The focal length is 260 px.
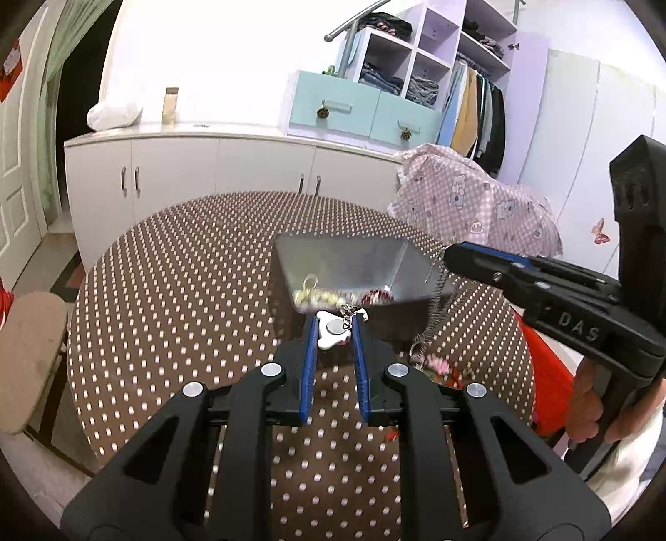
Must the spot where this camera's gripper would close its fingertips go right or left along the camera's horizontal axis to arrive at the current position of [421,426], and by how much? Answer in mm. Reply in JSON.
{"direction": "right", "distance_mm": 21}

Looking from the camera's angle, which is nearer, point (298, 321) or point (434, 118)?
point (298, 321)

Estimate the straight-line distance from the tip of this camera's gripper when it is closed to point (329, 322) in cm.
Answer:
1.1

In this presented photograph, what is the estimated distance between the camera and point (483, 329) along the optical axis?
26.7 centimetres

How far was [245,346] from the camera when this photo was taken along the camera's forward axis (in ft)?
0.61

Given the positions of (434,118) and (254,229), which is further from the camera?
(434,118)

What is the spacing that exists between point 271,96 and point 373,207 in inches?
31.77

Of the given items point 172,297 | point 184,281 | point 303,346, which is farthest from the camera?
point 184,281

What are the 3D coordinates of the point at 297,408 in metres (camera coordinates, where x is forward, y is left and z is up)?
(0.062, 0.010, -0.042)

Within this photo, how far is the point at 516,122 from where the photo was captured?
107.7cm

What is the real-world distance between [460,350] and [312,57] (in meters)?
1.46

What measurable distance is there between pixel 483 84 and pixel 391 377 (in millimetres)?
1580

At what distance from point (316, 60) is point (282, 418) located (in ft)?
4.95

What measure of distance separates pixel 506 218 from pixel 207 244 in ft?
3.18

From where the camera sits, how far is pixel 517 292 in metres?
0.09

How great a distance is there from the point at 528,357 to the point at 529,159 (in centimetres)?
143.9

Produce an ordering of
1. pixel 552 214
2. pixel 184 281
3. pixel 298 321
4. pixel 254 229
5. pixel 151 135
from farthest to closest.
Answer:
pixel 552 214 > pixel 151 135 > pixel 254 229 > pixel 184 281 > pixel 298 321

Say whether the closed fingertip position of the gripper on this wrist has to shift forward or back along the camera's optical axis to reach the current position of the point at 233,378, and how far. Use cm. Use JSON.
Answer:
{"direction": "forward", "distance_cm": 2.8}

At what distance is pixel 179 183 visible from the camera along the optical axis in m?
0.84

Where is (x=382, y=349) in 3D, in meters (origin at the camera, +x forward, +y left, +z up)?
(0.091, -0.018, -0.034)

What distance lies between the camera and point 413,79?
1011 mm

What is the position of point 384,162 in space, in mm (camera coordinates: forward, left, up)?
(1053, -218, 415)

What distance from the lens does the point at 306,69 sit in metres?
1.10

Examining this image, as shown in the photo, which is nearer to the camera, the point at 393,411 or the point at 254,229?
the point at 393,411

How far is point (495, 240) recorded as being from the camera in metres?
0.84

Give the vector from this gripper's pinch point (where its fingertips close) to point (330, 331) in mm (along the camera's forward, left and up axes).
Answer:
(-13, 2, 0)

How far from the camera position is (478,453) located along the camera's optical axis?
0.134 ft
